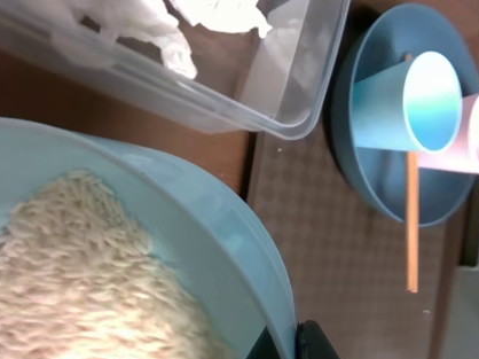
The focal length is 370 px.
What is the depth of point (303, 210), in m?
0.330
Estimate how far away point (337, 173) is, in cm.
35.0
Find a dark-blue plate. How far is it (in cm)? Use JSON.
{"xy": [411, 30], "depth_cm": 35.5}
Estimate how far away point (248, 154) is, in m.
0.295
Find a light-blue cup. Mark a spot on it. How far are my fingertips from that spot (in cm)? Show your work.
Where the fingertips would meet: at (284, 339), depth ≈ 9.5 cm
Light-blue cup: at (403, 115), depth ≈ 26.7 cm
Forward = object depth − fingertip depth = 26.7 − 9.5 = 17.2 cm
Right of the fingertips ≈ 8.4 cm
Down from the fingertips ≈ -10.0 cm
Distance = √(forward² + right² + down²) = √(17.2² + 8.4² + (-10.0)²) = 21.6 cm
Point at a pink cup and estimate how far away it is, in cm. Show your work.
Pixel: (477, 154)
Opposite edges: (463, 172), (471, 95)
Apparent span = √((471 − 463)² + (172 − 95)²) = 77 px
Physical span ≈ 6.8 cm
Depth = focal length × physical span ÷ apparent span = 370 × 6.8 ÷ 77 = 32.7 cm
